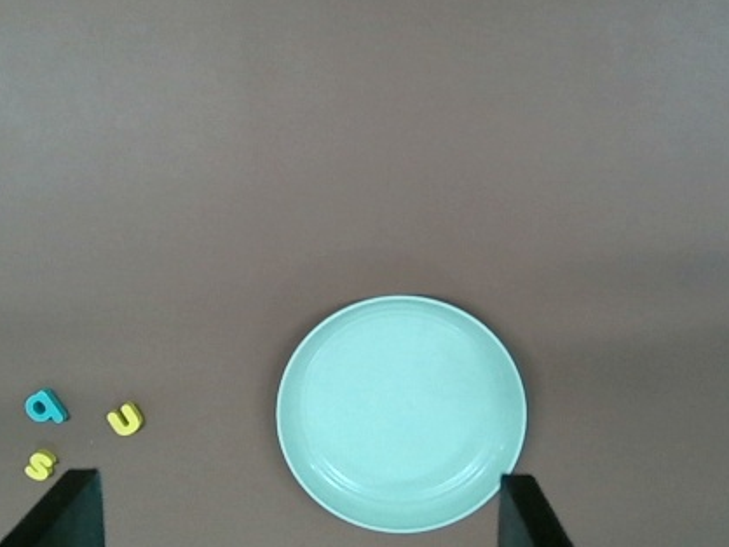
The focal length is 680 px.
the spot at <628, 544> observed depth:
58 centimeters
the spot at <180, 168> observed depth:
53 centimeters
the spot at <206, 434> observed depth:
57 centimeters
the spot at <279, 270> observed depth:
55 centimeters
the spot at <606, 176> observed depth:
53 centimeters
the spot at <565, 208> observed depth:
53 centimeters
